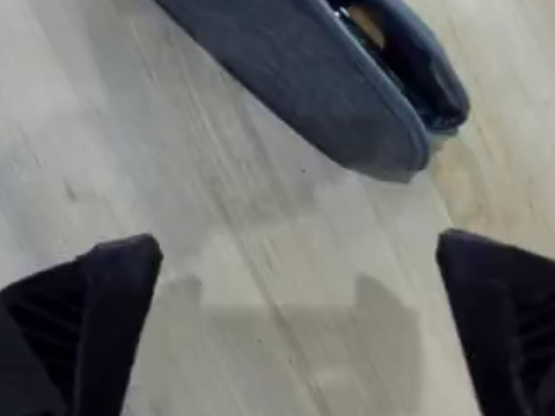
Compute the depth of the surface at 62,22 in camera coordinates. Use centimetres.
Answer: about 38.4 cm
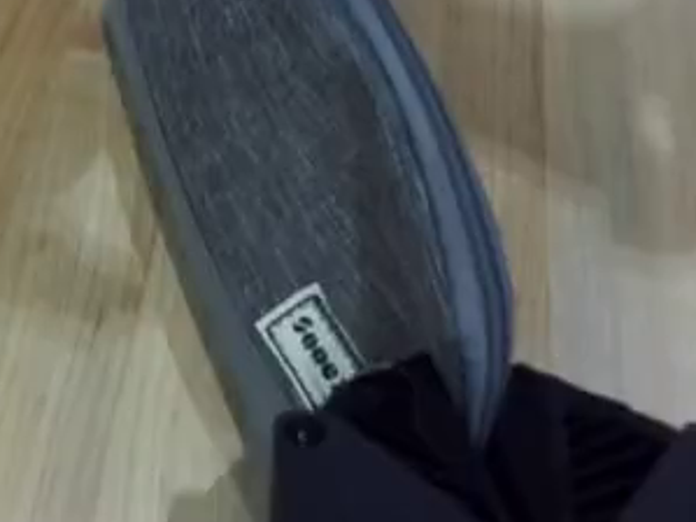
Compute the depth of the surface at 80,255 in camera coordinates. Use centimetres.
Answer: about 25.7 cm
